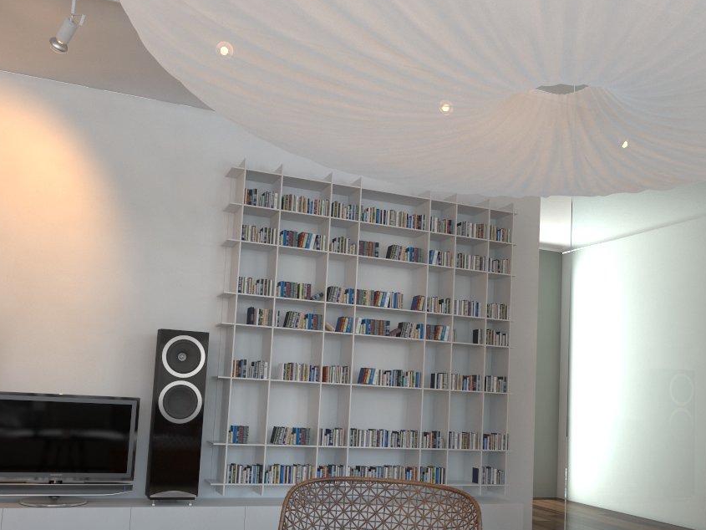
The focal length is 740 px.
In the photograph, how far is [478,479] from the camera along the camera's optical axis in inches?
196

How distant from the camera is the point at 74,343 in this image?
437 cm

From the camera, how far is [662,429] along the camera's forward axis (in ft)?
8.03

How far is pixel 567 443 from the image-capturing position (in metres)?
2.89

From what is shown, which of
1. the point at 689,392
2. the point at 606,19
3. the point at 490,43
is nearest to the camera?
the point at 606,19

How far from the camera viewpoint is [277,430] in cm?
451

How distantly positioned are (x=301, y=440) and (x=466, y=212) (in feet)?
6.75

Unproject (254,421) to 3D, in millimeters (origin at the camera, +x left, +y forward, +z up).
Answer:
(632, 4676, -1003)

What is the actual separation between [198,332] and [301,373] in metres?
0.72

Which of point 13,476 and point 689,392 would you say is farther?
point 13,476

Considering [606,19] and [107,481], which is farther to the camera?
[107,481]

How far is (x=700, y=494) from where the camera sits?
226 centimetres

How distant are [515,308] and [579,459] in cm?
275

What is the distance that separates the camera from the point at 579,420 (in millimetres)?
2847

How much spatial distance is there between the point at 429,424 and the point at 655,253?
9.28 feet

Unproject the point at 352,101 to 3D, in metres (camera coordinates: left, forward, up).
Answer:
(0.00, 1.18, 0.25)

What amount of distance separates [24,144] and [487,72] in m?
4.02

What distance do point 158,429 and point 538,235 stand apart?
3.18m

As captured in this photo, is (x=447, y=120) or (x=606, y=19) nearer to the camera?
(x=606, y=19)

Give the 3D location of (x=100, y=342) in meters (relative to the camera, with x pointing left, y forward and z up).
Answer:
(1.51, 4.42, -0.46)

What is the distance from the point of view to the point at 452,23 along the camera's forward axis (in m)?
0.94

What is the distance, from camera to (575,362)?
9.57 feet

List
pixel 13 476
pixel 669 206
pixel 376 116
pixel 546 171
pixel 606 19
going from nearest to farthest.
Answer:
pixel 606 19, pixel 376 116, pixel 546 171, pixel 669 206, pixel 13 476
